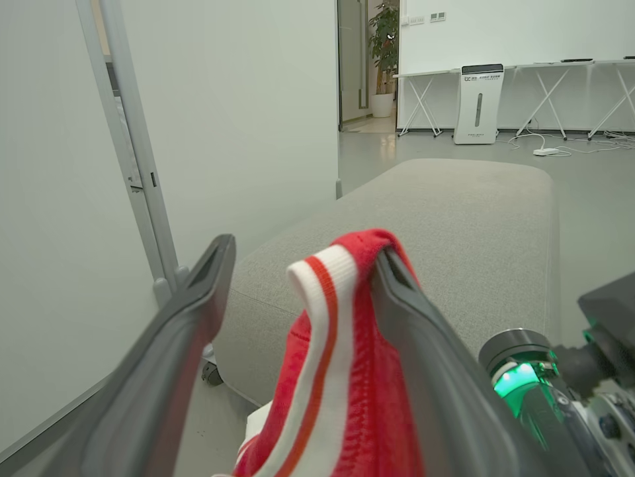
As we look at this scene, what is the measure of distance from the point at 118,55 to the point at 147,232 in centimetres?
38.2

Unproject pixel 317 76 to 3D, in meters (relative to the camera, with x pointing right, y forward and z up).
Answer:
(0.003, 1.235, 0.625)

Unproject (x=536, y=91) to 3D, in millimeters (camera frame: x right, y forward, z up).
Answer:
(1946, 2947, 1306)

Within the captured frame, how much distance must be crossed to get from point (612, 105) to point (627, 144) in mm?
355

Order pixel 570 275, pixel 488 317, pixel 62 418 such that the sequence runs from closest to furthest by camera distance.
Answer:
pixel 488 317, pixel 62 418, pixel 570 275

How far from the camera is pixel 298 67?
112.1 cm

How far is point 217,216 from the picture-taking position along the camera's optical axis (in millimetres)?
918

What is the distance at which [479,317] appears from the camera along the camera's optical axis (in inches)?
17.45

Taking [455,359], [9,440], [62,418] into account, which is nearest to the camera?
[455,359]

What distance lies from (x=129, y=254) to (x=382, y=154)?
2739 mm

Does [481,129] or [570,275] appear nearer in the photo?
[570,275]

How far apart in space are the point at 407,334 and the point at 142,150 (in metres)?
0.767

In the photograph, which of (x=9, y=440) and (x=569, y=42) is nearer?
(x=9, y=440)

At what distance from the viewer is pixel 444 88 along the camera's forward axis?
3407 millimetres

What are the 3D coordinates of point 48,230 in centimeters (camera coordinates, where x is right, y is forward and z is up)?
(-49.7, 55.1, 1.5)

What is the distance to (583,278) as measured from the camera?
3.626 feet

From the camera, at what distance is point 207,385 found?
0.762 m

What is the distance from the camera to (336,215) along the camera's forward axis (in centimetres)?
77.1

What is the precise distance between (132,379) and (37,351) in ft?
2.411

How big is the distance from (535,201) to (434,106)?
3140mm

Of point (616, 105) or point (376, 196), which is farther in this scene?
point (616, 105)

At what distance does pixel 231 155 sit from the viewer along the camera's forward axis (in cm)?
91.9

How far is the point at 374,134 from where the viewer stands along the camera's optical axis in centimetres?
396.9
